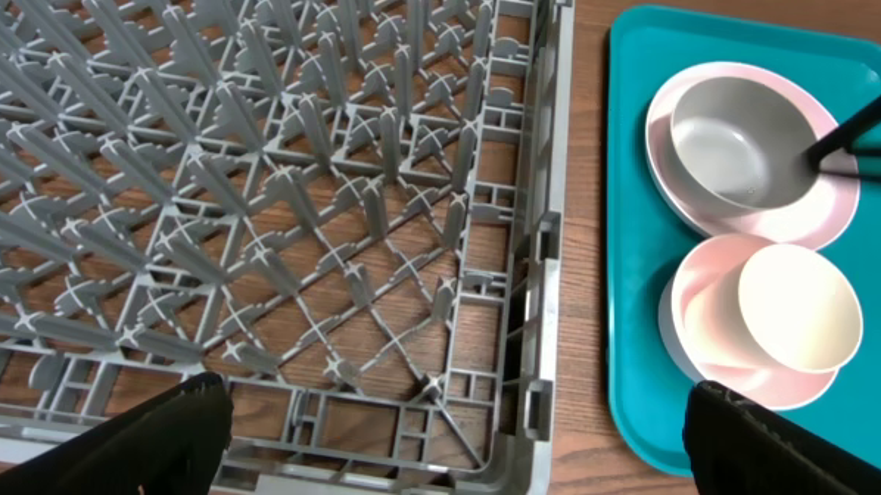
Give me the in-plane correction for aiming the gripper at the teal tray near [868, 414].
30.5 cm to the right, 20.6 cm down

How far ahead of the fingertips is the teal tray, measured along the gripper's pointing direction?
around 18.7 cm

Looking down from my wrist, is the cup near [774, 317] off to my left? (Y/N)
N

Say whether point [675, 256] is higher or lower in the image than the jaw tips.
higher

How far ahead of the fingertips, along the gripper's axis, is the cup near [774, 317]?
around 15.8 cm

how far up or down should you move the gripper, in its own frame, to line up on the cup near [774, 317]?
9.6 cm down

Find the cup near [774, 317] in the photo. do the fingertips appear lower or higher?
lower

